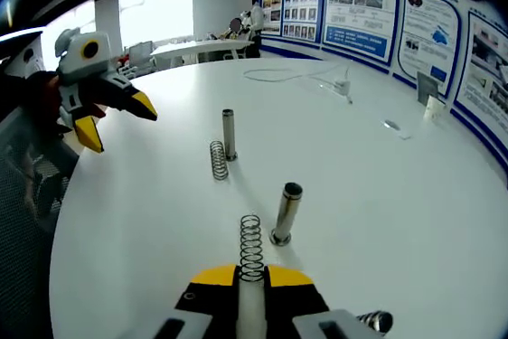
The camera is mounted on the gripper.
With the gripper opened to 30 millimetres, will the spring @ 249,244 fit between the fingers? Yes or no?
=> yes
